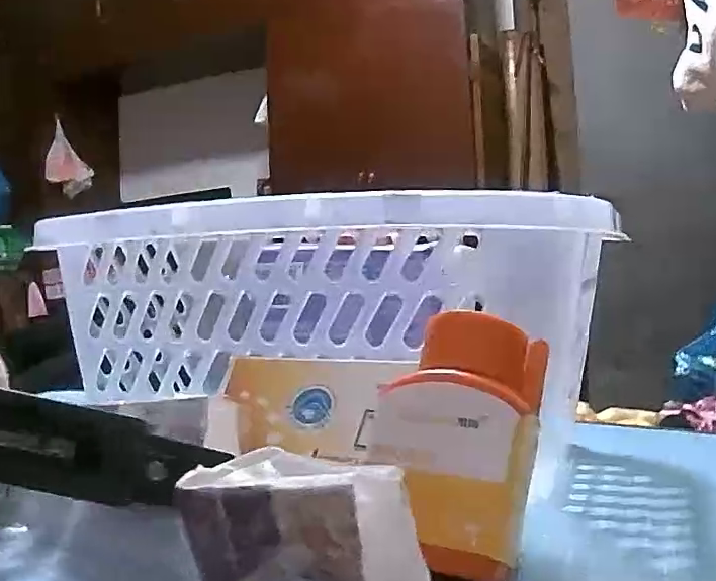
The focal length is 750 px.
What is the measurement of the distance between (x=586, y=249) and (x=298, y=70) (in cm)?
261.4

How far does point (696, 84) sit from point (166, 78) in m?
2.684

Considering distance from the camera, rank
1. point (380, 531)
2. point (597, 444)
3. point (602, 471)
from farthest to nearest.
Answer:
point (597, 444)
point (602, 471)
point (380, 531)

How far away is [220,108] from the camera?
3417mm

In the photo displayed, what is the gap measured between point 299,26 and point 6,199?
4.991ft

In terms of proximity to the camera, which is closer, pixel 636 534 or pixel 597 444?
pixel 636 534

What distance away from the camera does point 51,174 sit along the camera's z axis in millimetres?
3239

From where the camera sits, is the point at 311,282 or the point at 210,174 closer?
the point at 311,282

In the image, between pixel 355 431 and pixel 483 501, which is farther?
pixel 355 431

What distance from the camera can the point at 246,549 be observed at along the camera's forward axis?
0.122 meters

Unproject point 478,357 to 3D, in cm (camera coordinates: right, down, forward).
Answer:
(3.7, 2.0, 23.0)

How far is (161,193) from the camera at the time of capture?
3.567 meters

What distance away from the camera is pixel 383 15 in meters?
2.631

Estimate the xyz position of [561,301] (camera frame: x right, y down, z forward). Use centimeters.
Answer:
(8.0, 0.3, 29.1)

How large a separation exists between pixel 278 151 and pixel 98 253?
2520 millimetres

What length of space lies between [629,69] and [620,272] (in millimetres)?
777

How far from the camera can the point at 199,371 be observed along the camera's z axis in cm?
34.3

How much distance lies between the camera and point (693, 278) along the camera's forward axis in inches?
102.62

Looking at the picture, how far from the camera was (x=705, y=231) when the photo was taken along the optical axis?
101.79 inches

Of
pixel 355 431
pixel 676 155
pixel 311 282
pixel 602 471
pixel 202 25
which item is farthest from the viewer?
pixel 202 25

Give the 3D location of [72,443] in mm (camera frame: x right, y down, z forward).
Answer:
(-62, 31, 154)

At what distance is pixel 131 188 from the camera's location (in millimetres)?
3636

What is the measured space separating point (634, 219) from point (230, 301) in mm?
2590
